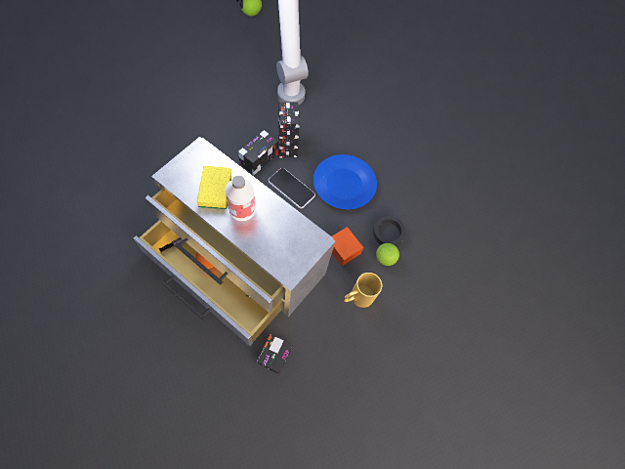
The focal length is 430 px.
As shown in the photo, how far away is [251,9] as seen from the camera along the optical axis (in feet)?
5.384

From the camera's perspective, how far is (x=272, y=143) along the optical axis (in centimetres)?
143.6

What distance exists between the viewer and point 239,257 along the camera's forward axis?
1.189 metres

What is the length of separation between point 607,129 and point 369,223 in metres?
1.054

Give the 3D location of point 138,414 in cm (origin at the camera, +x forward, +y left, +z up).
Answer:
(112.8, 45.3, -46.8)

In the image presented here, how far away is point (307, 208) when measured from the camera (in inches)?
56.11

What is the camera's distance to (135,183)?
141.5 cm

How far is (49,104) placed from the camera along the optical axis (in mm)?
1521

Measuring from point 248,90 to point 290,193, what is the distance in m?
0.473

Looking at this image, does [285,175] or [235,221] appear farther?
[285,175]

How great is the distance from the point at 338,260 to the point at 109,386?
72.4 centimetres

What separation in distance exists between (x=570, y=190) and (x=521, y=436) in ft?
2.840

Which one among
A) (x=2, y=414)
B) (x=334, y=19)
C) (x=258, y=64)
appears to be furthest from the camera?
(x=334, y=19)

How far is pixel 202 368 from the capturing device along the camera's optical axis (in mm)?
1188

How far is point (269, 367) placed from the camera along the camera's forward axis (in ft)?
3.863

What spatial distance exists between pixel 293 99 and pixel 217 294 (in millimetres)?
763

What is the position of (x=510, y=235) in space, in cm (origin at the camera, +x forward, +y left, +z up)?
(144.2, -65.7, -0.5)

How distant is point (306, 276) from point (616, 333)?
99.7 centimetres

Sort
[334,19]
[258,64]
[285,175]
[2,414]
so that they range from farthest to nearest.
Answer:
[334,19] > [258,64] > [285,175] > [2,414]

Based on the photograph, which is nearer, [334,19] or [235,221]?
[235,221]

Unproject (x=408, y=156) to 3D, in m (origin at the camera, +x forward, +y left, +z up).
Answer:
(1.546, -0.343, 0.277)

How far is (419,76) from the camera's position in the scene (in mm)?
1716
